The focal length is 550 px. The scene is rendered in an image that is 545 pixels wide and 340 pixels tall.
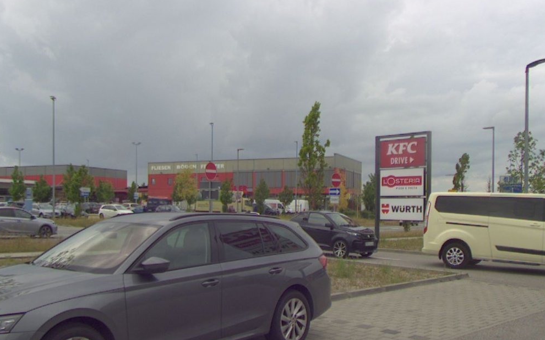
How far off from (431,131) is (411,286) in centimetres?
1209

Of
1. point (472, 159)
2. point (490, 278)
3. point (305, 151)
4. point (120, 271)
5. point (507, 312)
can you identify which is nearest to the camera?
point (120, 271)

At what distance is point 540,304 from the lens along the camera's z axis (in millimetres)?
9212

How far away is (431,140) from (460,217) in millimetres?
7480

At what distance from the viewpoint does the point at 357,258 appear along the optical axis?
1540 centimetres

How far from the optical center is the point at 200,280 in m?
4.85

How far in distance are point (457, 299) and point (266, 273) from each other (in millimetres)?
5361

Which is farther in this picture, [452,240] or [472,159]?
[472,159]

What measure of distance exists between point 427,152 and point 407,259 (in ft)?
22.4

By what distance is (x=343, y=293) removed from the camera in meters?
9.45

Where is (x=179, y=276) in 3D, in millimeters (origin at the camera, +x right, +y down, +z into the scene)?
(-807, 889, 4658)

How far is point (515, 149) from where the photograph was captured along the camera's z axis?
2859 centimetres

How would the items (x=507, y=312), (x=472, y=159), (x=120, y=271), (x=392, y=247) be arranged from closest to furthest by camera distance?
(x=120, y=271)
(x=507, y=312)
(x=392, y=247)
(x=472, y=159)

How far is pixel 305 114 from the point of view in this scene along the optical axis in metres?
29.6

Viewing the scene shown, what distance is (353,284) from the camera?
11.1m

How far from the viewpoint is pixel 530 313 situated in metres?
8.33

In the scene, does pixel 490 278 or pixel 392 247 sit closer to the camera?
pixel 490 278

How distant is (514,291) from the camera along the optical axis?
1064 centimetres

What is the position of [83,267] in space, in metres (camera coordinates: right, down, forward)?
(-1.59, 0.80, 4.46)

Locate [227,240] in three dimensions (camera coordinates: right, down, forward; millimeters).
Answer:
(-450, 674, 5319)

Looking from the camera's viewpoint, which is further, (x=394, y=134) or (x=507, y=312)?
(x=394, y=134)

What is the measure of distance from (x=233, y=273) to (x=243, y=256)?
231 mm

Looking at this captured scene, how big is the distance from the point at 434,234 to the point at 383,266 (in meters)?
2.14
